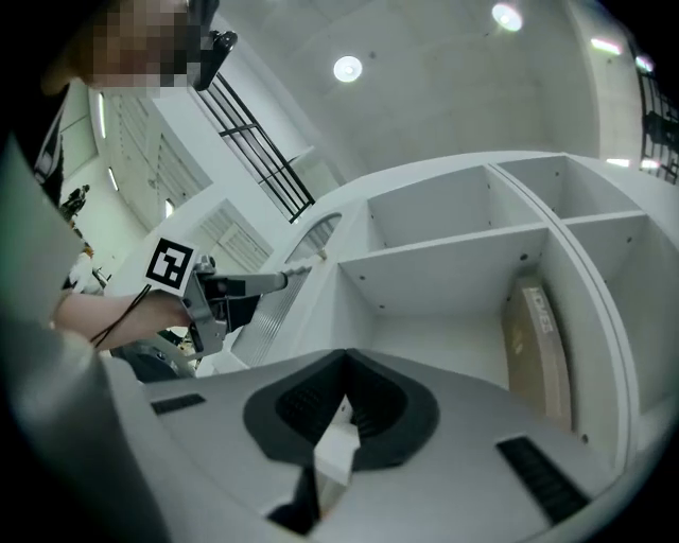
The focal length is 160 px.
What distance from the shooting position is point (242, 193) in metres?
1.457

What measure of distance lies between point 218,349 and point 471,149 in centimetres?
549.5

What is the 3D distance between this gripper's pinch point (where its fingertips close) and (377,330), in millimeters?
372

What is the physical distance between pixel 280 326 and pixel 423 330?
344 millimetres

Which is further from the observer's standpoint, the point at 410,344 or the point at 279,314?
the point at 410,344

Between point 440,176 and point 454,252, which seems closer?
point 454,252

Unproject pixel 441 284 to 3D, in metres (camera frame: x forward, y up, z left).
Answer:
(0.298, -0.028, -0.199)

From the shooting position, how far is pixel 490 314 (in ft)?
0.980

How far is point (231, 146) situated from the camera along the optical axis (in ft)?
4.987

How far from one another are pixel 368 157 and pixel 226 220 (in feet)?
13.479

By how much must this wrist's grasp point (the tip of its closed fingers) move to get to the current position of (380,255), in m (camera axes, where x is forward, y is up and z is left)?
(0.190, 0.083, -0.074)

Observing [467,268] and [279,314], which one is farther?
[279,314]

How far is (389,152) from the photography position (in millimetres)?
3746

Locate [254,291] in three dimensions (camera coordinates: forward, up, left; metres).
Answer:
(0.200, -0.027, 0.124)

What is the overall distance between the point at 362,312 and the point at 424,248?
0.229m

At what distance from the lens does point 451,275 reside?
0.271 meters

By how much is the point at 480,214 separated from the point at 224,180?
2050 mm

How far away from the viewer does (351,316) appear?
364 millimetres

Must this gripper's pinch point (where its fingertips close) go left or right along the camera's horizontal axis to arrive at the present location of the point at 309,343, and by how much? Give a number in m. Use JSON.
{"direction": "left", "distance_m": 0.053}

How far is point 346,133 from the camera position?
3335mm

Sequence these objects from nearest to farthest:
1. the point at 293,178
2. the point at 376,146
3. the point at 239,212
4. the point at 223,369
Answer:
1. the point at 223,369
2. the point at 239,212
3. the point at 293,178
4. the point at 376,146

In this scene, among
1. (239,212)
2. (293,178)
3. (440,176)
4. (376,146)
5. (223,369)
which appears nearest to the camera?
(223,369)

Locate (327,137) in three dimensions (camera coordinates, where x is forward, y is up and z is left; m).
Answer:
(2.975, 3.012, 0.394)

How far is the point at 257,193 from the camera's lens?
1597 millimetres

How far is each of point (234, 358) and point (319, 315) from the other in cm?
22.6

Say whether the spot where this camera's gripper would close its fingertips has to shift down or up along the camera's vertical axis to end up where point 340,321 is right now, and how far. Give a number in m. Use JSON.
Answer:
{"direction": "down", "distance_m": 0.054}

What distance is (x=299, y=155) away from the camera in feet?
9.087
